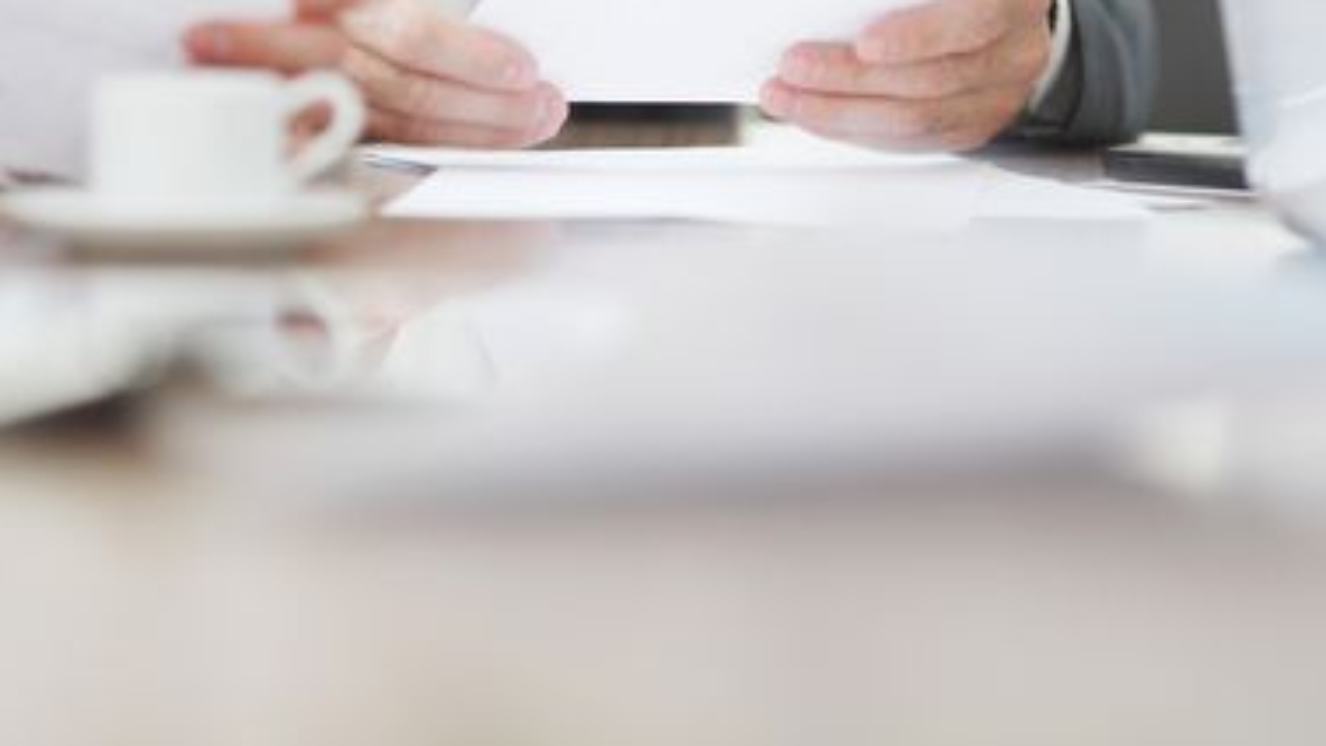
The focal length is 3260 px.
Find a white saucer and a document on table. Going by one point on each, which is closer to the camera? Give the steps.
White saucer: pixel (183, 222), depth ≈ 105.7 cm
Document on table: pixel (753, 187), depth ≈ 127.6 cm
Comparison: 105.7 < 127.6
Closer: white saucer
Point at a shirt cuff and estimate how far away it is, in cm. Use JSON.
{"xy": [1054, 29], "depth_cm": 157.2}
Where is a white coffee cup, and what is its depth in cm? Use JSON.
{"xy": [215, 138], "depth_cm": 111.1}
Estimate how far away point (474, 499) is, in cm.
75.6
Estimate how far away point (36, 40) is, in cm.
117.7
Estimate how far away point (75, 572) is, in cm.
73.8
